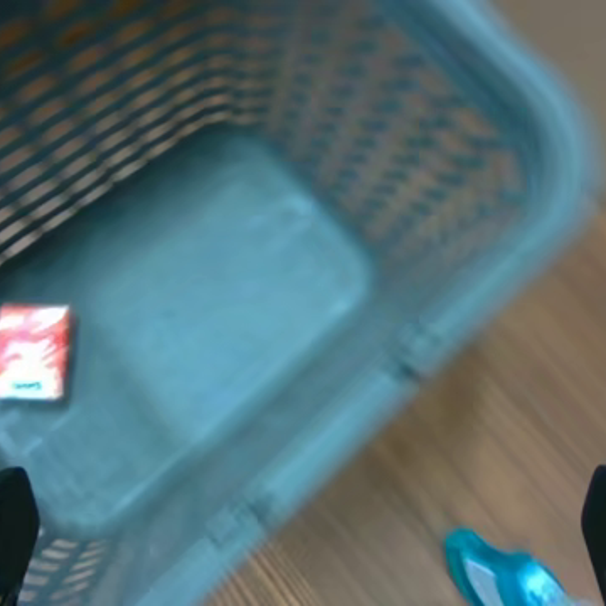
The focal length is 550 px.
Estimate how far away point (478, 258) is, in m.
0.28
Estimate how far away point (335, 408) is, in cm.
23.9
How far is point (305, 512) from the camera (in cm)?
48.7
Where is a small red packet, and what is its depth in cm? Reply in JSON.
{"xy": [29, 364], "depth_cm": 42.6}
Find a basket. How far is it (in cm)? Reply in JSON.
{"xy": [280, 177], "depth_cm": 52.7}
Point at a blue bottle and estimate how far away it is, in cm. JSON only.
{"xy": [500, 579], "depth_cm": 39.4}
